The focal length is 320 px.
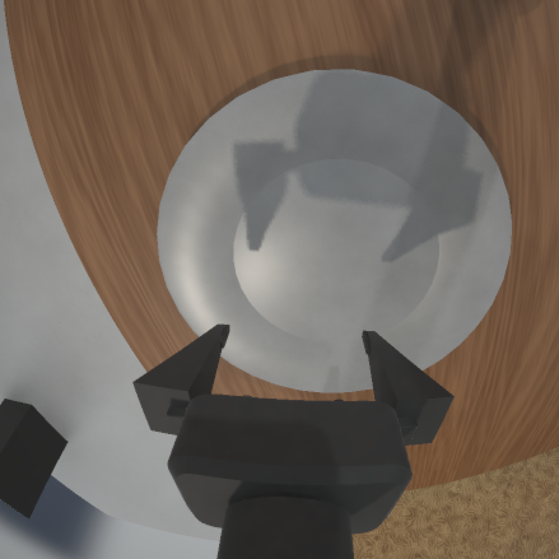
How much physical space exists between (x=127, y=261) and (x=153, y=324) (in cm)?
6.5

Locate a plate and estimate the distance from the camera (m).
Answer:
[334,227], 0.207 m

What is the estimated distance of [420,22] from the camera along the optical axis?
13.4cm

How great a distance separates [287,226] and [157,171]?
98mm

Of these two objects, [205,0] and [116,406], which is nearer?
[205,0]

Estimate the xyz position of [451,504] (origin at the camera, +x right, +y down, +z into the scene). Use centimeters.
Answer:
(29.3, 40.7, 41.9)

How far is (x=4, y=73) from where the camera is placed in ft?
2.426

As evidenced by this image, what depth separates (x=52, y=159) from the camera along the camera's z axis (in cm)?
20.6

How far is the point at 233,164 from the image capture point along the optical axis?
0.186m

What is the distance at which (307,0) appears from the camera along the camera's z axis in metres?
0.137

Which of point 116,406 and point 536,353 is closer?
point 536,353

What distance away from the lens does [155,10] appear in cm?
14.5

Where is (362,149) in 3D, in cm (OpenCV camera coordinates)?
(4.9, -7.7, 17.6)

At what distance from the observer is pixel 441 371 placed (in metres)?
0.274

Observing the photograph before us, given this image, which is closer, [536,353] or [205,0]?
[205,0]

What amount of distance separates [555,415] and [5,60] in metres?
1.817

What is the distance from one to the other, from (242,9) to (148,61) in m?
0.069

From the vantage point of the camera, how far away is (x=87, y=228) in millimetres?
235
